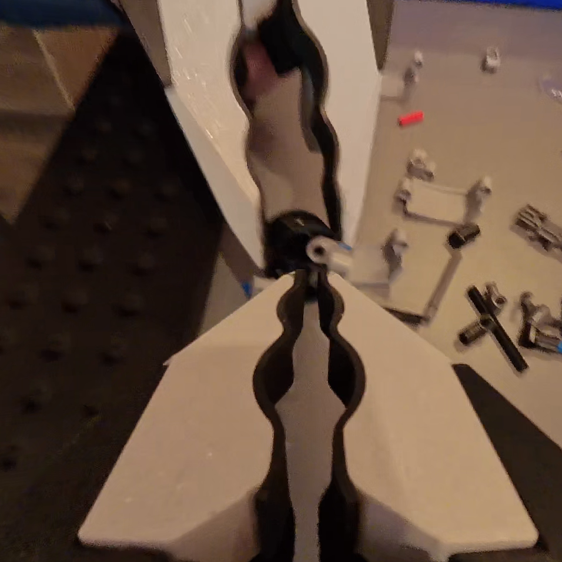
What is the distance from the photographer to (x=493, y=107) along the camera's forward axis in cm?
30.1

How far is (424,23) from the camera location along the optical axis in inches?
13.96

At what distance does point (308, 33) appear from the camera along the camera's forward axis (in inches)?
6.58

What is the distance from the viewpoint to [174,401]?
0.279 feet

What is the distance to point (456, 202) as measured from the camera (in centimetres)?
25.5

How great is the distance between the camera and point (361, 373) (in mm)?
92

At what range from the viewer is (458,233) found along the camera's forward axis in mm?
236

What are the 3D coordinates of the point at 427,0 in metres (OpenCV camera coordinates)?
(0.113, -0.210, 0.371)

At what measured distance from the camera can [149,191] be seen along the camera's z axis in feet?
0.790

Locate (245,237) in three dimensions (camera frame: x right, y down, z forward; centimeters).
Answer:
(-1.2, -1.4, 17.0)

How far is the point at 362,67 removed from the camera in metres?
0.170
